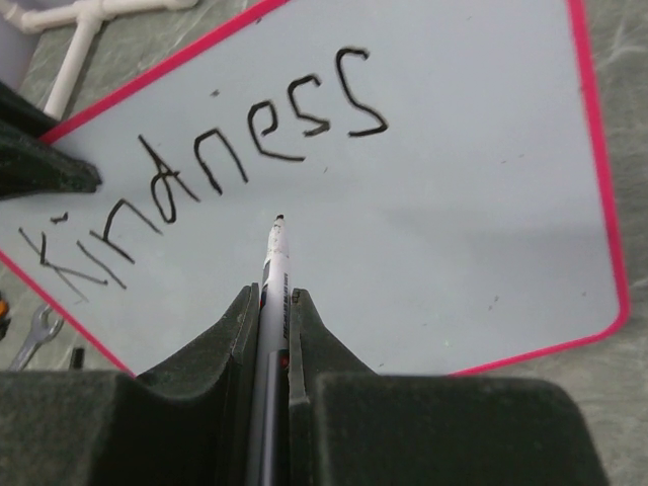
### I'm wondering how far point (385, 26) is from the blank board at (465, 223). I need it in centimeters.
12 cm

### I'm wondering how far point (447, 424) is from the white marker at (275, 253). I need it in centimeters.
13 cm

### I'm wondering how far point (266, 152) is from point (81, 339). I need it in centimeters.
41 cm

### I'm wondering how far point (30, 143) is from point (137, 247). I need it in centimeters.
9 cm

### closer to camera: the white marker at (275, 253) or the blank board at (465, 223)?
the white marker

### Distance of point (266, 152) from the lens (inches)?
9 in

